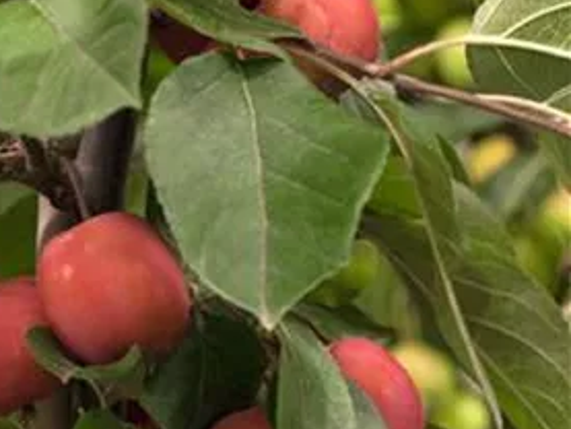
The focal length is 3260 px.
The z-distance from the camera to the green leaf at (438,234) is 0.863 m.
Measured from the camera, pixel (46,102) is 0.760 m away.
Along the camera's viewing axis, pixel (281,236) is 0.775 m out.
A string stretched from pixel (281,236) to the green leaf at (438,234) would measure 0.100 m.
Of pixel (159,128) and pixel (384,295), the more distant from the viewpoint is pixel (384,295).
